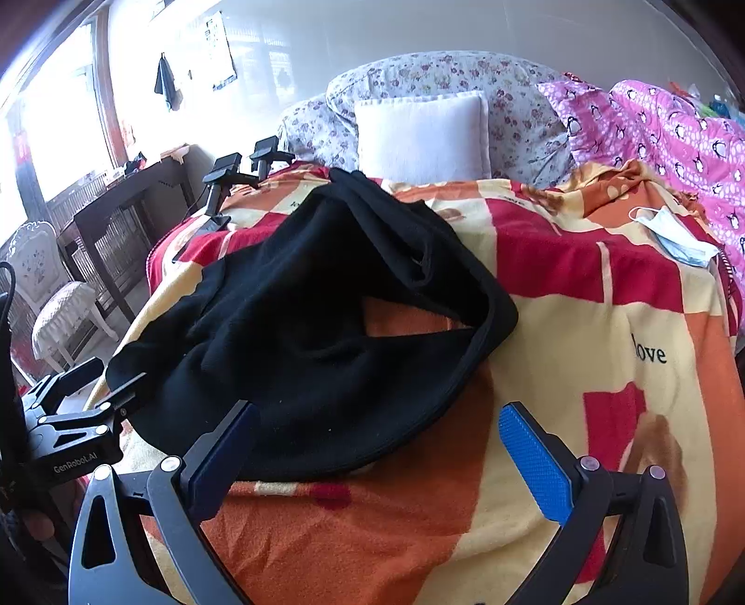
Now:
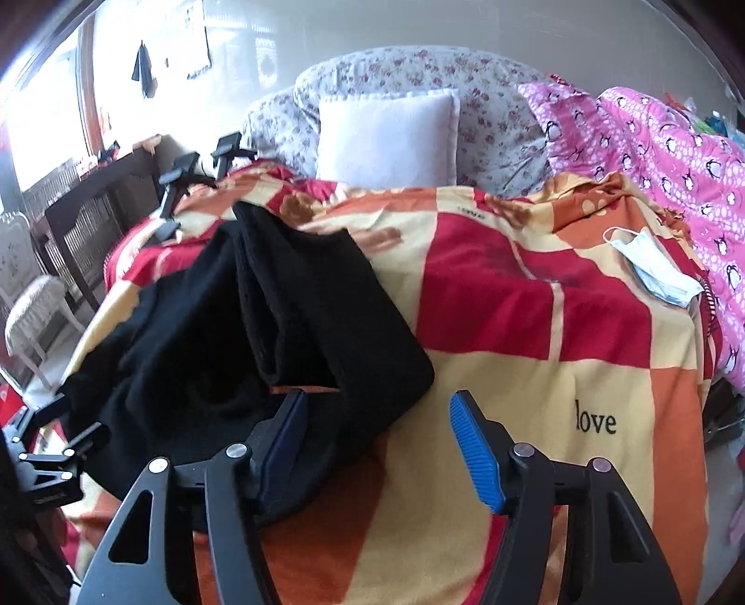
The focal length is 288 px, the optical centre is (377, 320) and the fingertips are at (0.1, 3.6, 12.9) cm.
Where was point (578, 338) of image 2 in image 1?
[624, 285]
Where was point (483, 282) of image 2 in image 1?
[544, 239]
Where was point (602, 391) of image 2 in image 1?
[649, 328]
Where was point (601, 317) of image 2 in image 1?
[640, 268]
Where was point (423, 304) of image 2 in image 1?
[500, 257]
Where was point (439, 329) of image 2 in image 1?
[515, 277]
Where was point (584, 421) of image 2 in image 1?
[640, 351]
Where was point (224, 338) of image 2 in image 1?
[320, 289]
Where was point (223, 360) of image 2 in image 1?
[318, 311]
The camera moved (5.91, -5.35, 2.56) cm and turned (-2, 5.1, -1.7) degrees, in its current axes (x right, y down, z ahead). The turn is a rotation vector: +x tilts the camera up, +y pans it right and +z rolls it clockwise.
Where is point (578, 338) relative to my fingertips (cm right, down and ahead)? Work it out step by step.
In image 1: (624, 285)
Lens distortion: too large to triangulate
Depth ≈ 21.0 cm
Right of the camera ≈ 17.8 cm
Down from the camera ≈ 1.6 cm
Offset = (right, down, depth) - fingertips = (17.8, 1.6, 21.0) - (0.1, 3.6, 12.9) = (17.7, -2.0, 8.1) cm
Is that point where the fingertips would close? no
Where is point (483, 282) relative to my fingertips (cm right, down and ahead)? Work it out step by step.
In image 1: (544, 239)
Lens distortion: too large to triangulate
Depth ≈ 23.7 cm
Right of the camera ≈ 9.2 cm
Down from the camera ≈ -3.3 cm
Offset = (right, down, depth) - fingertips = (9.2, -3.3, 23.7) - (0.1, 3.6, 12.9) = (9.1, -6.9, 10.8) cm
Is that point where the fingertips would close? no
